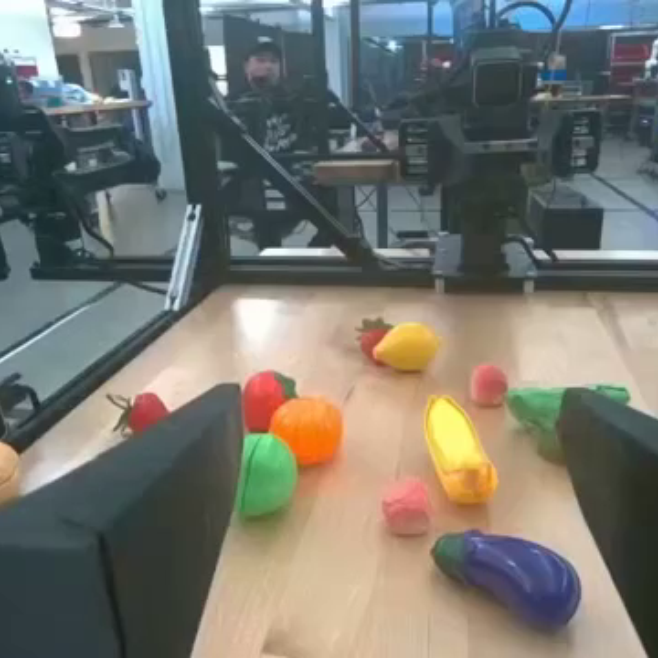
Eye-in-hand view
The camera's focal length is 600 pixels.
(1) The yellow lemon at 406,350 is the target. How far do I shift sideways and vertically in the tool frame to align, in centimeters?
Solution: Right by 4.2 centimeters, then down by 14.8 centimeters
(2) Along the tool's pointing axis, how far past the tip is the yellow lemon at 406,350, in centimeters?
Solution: 39.3 centimeters
